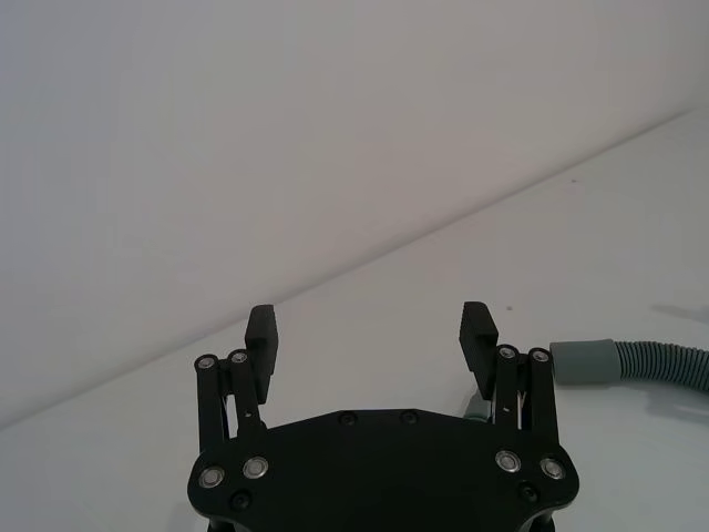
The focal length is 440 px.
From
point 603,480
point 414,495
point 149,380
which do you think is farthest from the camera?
point 149,380

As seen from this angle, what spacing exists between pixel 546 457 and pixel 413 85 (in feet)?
1.240

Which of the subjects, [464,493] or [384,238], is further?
[384,238]

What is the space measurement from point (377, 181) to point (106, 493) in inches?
12.86

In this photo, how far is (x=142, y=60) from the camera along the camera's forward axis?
29.4 centimetres

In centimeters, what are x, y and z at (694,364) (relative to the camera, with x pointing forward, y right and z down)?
(25.8, 20.3, 5.7)

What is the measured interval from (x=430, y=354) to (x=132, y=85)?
0.916ft

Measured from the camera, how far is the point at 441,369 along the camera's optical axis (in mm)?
301

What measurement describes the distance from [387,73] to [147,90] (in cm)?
20.3

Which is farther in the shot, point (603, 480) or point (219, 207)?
point (219, 207)

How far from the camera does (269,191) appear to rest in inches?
14.90

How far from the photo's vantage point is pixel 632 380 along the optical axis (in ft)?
0.907

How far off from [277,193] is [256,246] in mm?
53

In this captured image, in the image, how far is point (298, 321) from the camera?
36.3 cm

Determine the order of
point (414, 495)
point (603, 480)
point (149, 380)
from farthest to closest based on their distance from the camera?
1. point (149, 380)
2. point (603, 480)
3. point (414, 495)

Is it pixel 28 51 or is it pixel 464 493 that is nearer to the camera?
pixel 464 493

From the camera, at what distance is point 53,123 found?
28.1cm

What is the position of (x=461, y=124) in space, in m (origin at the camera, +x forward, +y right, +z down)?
(0.446, 0.111, -0.147)

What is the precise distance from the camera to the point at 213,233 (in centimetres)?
37.0

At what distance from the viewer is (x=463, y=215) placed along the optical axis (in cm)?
50.1

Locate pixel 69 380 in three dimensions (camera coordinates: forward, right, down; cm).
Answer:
(36.0, -23.7, 9.4)

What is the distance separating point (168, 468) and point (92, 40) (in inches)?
10.87

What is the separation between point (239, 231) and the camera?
382mm
